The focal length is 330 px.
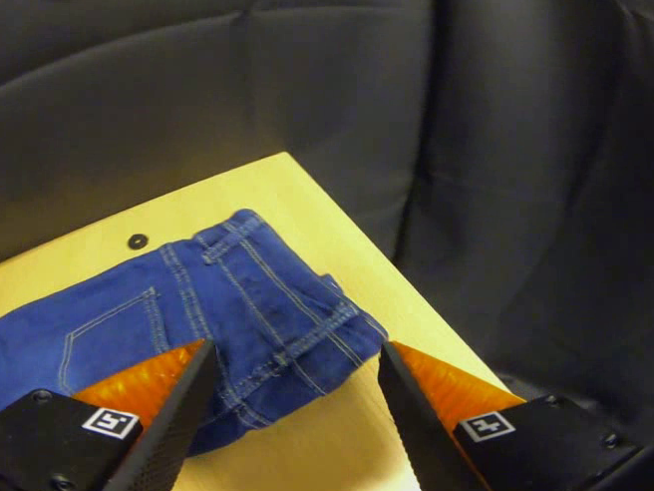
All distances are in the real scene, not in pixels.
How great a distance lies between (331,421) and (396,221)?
0.44 m

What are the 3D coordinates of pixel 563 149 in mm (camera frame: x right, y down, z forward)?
(328, -135, 327)

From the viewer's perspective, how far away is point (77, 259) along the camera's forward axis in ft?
0.95

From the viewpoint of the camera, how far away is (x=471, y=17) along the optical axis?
267mm

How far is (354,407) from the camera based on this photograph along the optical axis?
19.2 centimetres

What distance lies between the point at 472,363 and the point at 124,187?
0.38 metres

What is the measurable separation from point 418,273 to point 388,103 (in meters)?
0.39

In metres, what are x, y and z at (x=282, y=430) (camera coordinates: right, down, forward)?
(-0.025, 0.142, 0.180)

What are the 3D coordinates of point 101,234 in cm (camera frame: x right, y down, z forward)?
(-27.3, -1.0, 31.8)

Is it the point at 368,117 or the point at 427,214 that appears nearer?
the point at 368,117

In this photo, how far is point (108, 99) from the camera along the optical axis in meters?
0.21

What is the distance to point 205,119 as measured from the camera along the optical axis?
0.932 feet

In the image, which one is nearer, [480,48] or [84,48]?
[84,48]

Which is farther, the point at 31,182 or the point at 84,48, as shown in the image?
the point at 31,182

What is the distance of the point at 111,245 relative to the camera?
1.005 feet

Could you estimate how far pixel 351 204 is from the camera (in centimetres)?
49.0

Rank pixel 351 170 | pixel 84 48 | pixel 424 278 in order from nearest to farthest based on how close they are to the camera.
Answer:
pixel 84 48, pixel 351 170, pixel 424 278

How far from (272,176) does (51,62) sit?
0.29 m

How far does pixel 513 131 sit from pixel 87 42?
497 millimetres

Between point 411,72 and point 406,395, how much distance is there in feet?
1.35

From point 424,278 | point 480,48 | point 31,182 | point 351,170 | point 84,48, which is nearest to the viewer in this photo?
point 84,48

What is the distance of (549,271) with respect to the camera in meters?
0.45

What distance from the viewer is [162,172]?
1.000ft
